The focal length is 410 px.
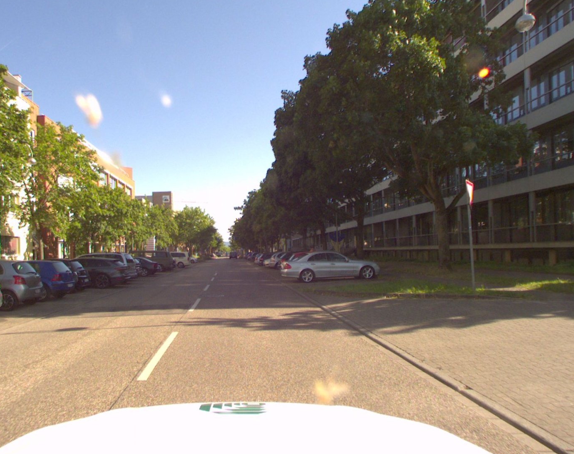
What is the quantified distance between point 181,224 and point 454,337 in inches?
2723

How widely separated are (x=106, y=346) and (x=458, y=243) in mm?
31607

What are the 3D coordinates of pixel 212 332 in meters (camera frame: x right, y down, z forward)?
(-1.49, 2.00, 7.62)

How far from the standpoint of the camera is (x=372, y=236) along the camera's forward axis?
52186mm

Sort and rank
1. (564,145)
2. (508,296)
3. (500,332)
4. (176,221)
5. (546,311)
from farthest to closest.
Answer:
(176,221), (564,145), (508,296), (546,311), (500,332)

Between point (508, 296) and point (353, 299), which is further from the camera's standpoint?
point (353, 299)

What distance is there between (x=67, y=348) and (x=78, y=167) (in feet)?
80.3

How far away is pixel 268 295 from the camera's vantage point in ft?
47.8

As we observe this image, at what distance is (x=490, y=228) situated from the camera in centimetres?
2975

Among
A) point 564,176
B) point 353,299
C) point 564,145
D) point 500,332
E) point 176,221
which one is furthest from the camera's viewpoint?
point 176,221

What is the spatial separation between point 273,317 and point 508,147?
11.2 meters

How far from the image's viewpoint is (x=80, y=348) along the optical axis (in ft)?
20.5

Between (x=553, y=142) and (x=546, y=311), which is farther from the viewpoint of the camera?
(x=553, y=142)

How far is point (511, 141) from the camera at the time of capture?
1606 cm

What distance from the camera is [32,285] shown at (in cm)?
1139

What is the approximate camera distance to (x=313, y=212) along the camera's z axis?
134ft

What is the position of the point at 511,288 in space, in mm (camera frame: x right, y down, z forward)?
(6350, 1799, 12851)

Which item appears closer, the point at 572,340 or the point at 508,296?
the point at 572,340

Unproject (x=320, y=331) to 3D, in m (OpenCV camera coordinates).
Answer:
(0.58, 2.00, 7.94)

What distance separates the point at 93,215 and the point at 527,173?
3194 cm

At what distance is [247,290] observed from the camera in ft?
54.4

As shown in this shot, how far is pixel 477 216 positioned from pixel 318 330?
2885cm

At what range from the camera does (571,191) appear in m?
25.5
